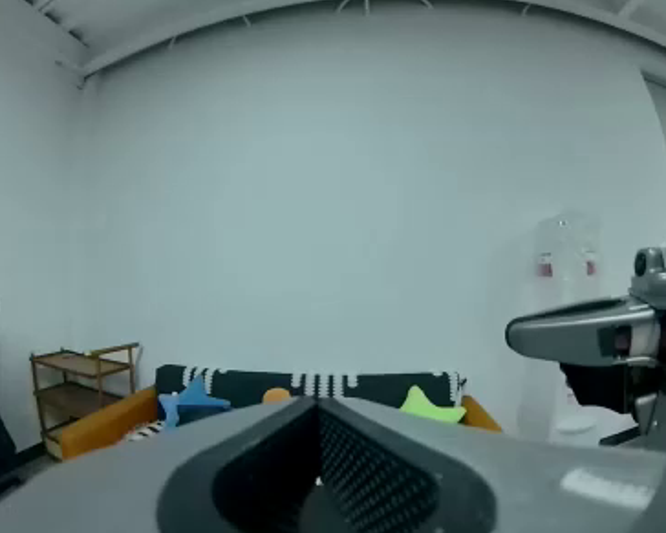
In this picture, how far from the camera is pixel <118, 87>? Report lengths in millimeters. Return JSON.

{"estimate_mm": 1410}

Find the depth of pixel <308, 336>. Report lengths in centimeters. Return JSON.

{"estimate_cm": 125.6}

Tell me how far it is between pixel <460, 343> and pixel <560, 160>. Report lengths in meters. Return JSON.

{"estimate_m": 1.065}

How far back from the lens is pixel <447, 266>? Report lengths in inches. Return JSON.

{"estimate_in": 47.3}

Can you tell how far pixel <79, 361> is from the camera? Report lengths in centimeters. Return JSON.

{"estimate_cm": 110.3}

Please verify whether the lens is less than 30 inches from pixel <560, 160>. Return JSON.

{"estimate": false}

